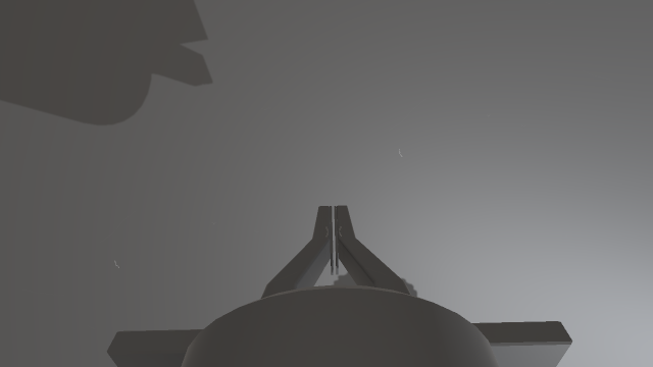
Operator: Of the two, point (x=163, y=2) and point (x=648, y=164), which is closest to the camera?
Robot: point (x=163, y=2)
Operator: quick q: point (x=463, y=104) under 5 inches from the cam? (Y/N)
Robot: N
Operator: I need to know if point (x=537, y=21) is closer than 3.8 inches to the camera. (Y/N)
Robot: N
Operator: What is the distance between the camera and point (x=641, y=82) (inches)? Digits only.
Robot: 9.0
